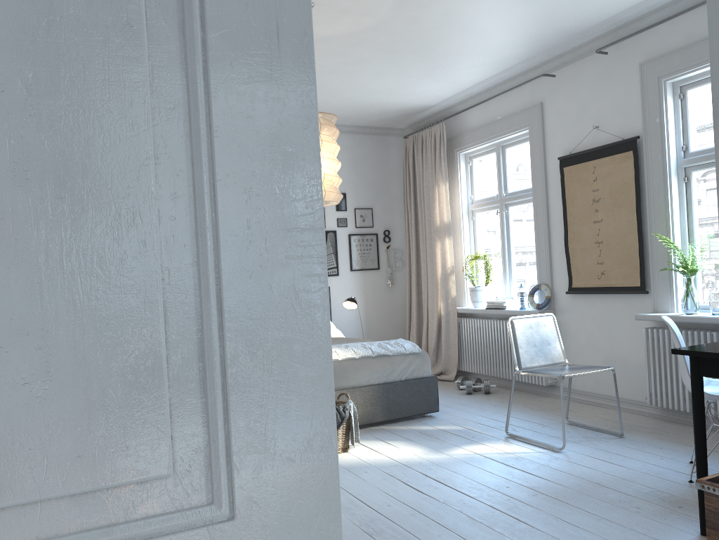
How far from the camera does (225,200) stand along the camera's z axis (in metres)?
0.65

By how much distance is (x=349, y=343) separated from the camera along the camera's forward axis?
4.94m

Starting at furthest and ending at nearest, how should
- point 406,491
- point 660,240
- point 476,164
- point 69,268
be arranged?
1. point 476,164
2. point 660,240
3. point 406,491
4. point 69,268

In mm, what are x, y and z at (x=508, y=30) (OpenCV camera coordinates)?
(1065, -1788, 4443)

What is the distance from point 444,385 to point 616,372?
1.84 metres

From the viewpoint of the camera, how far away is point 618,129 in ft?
15.3

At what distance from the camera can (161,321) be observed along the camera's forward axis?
2.04 feet

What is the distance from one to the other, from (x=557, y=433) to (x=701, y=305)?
4.35 ft

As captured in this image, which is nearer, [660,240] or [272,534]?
[272,534]

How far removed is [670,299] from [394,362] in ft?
6.53

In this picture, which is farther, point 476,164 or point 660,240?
point 476,164

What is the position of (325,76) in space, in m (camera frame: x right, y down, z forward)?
(-0.28, -1.71, 5.21)

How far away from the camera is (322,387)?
0.70m

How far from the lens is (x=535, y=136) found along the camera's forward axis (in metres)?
5.42

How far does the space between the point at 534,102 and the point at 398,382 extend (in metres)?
2.73

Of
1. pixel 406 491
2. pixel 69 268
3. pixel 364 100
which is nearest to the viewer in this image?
pixel 69 268

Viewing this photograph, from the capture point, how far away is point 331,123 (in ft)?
12.3

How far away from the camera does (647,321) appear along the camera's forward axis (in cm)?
453

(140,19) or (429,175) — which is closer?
(140,19)

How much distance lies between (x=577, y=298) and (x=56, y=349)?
4991 millimetres

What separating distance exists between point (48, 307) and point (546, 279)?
518 cm

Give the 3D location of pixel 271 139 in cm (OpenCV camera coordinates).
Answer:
(-10, -15, 68)

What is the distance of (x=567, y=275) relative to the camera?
5205mm
